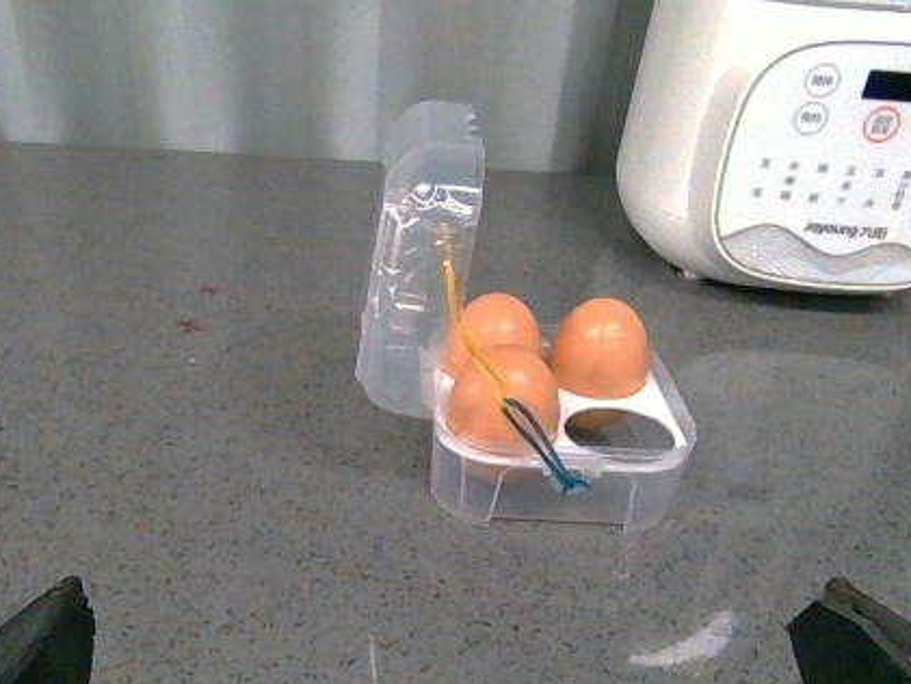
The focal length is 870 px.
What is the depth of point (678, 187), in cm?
50.7
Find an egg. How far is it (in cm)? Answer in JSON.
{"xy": [600, 356], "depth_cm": 34.8}
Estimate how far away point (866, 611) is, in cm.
9.2
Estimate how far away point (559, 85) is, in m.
0.716
